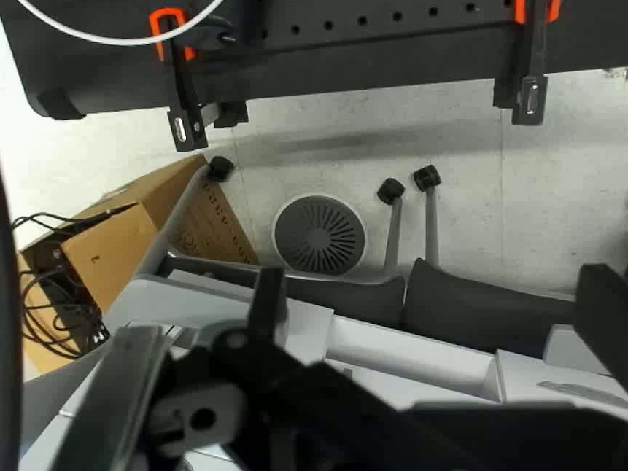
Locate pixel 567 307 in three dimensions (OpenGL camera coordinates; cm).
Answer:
(37.4, -10.6, -77.5)

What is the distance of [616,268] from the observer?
1.225 meters

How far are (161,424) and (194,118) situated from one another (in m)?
0.351

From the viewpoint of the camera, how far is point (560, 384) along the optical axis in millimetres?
731

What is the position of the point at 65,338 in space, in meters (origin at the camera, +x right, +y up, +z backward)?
(-0.530, -0.220, -1.170)

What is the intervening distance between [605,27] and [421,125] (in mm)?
829

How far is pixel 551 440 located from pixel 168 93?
0.389 m

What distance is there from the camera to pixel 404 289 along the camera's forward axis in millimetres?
881

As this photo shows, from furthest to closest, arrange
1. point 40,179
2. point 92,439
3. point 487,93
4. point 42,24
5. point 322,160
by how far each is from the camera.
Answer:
point 40,179 → point 322,160 → point 487,93 → point 42,24 → point 92,439

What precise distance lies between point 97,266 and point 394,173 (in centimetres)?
66.1

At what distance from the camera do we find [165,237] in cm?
96.4

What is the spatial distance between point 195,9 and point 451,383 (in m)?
0.651

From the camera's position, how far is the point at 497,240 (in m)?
1.252

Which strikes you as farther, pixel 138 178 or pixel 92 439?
pixel 138 178

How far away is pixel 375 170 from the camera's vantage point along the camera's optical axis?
48.89 inches

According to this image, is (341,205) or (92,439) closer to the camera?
(92,439)

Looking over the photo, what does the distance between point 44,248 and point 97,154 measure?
0.355 meters

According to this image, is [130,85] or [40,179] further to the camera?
[40,179]

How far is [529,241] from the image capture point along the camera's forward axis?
4.062ft

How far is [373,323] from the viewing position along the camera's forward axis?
861mm

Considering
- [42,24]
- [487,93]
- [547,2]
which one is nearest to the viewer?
[547,2]

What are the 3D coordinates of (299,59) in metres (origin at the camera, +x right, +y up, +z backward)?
(-0.011, 0.136, -0.411)

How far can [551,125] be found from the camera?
3.666 feet
